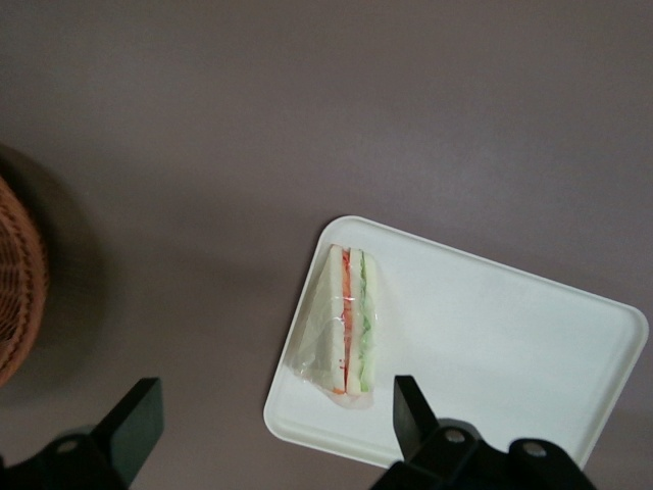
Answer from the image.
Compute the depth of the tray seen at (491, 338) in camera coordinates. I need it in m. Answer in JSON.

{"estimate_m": 0.438}

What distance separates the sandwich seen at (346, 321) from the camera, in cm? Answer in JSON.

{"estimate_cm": 40.0}

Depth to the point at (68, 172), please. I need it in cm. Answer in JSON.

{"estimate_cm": 39.9}

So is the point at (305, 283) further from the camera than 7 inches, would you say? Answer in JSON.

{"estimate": true}

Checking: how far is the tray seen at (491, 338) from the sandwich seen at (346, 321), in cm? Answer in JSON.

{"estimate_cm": 16.9}

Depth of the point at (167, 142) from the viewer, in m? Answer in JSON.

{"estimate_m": 0.396}

